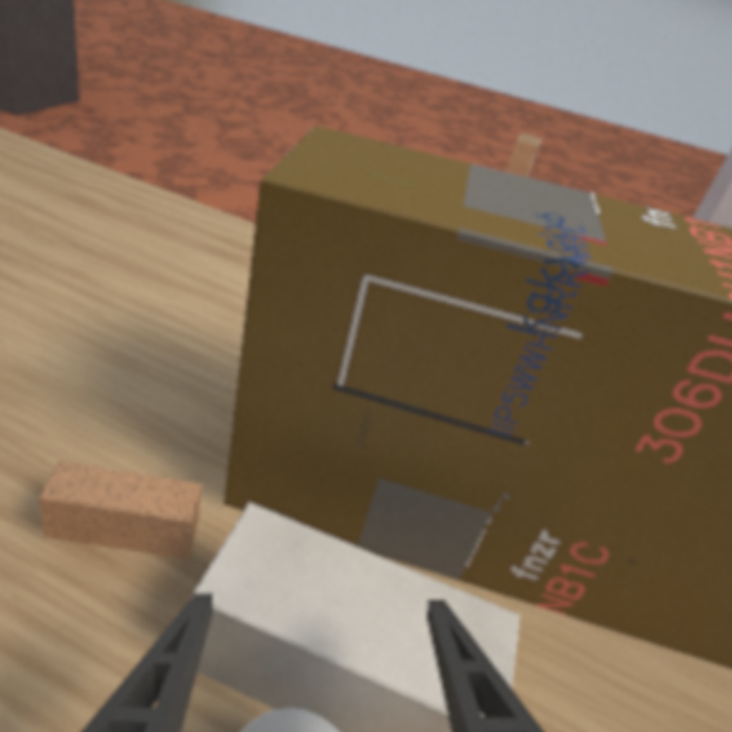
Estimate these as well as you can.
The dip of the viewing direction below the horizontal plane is 36°.
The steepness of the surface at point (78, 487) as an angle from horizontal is 1°.
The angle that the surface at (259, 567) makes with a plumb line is 90°.
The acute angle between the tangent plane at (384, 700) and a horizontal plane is 89°.
